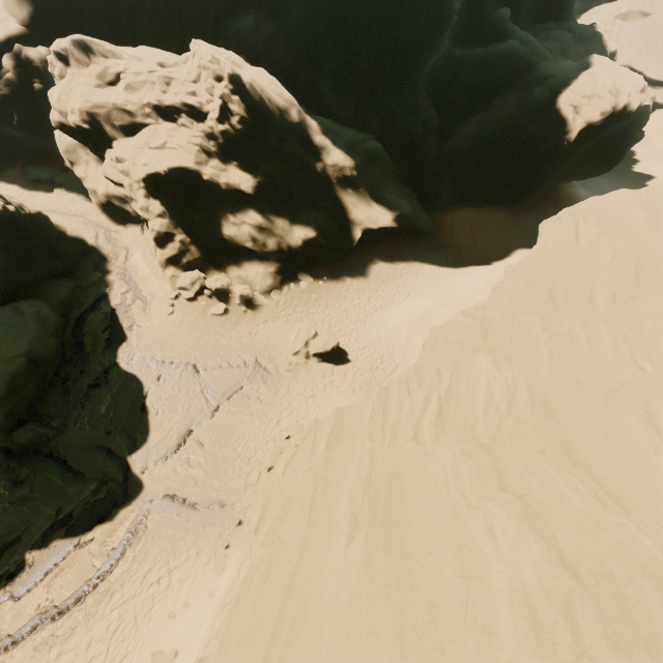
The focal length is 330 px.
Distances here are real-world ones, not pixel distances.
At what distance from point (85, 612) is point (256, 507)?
5931 millimetres

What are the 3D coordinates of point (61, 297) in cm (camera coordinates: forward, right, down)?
(1928, -1570, -196)

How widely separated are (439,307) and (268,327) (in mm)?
11689

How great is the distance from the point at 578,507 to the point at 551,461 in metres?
2.53

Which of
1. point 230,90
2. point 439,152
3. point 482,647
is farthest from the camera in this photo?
point 439,152

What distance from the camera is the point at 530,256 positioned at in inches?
586

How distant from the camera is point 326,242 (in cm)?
2425

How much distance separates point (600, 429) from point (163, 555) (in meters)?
14.7

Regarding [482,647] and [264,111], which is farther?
[264,111]

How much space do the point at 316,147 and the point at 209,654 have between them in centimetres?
2724

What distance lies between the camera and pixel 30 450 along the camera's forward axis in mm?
13867

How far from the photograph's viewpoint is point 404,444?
10.5 meters

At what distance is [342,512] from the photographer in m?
10.9

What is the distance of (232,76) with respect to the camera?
1973cm

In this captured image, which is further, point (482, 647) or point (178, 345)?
point (178, 345)

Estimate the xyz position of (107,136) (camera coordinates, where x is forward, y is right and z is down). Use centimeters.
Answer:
(1958, -1325, -1153)

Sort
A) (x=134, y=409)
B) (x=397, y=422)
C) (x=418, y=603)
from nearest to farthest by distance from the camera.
1. (x=418, y=603)
2. (x=397, y=422)
3. (x=134, y=409)

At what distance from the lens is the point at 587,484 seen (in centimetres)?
714

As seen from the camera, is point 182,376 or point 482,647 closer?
point 482,647

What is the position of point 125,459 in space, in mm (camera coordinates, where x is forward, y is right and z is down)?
(14078, -8733, 5433)

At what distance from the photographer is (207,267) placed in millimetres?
21141

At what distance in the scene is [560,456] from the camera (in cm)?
857

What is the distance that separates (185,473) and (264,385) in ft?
17.7
